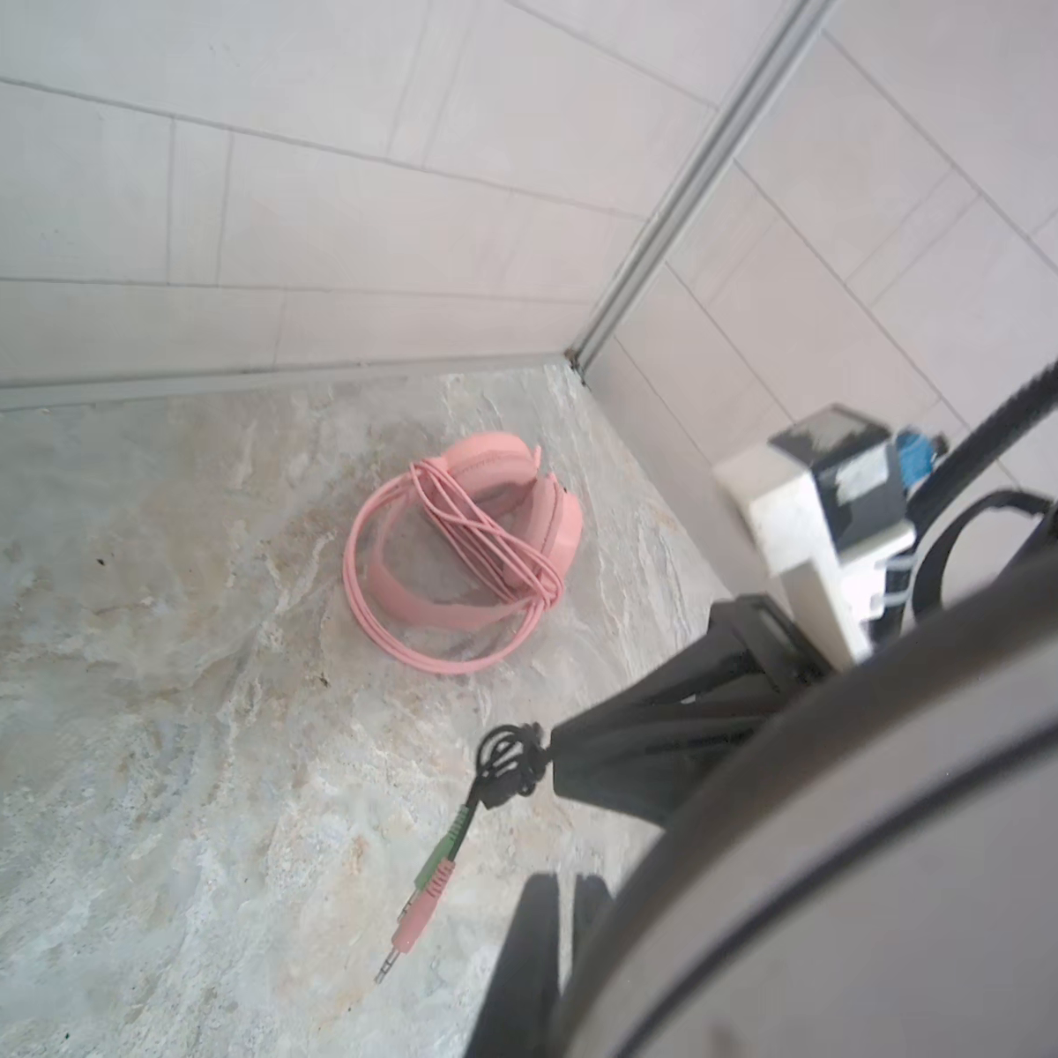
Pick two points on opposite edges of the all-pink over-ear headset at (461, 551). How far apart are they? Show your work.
True span ≈ 18.3 cm
Edges: (404, 473), (524, 639)
Span in pixels = √((524 − 404)² + (639 − 473)²) = 205 px
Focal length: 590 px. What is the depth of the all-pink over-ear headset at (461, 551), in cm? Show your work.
Distance from the camera = focal length × true span / span in pixels = 590 × 18.3 / 205 = 52.7 cm
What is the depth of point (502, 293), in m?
0.715
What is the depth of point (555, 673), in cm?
56.7
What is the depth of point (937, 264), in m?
0.607
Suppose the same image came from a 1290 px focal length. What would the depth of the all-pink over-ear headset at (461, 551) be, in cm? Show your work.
Distance from the camera = focal length × true span / span in pixels = 1290 × 18.3 / 205 = 115.2 cm
